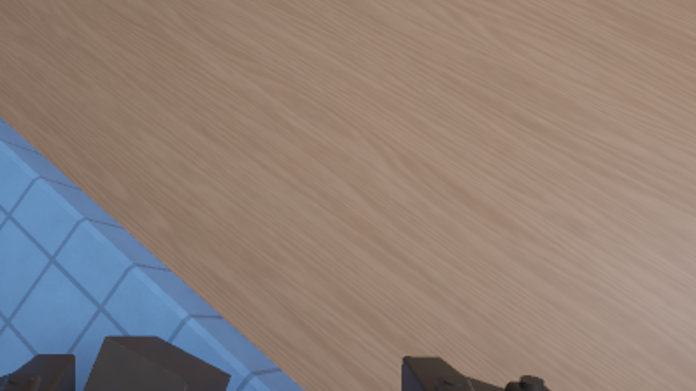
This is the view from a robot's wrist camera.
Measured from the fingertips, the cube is 1.6 inches away.
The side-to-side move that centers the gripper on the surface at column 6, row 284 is 3.4 inches left.
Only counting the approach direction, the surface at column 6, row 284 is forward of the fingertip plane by 3.6 inches.
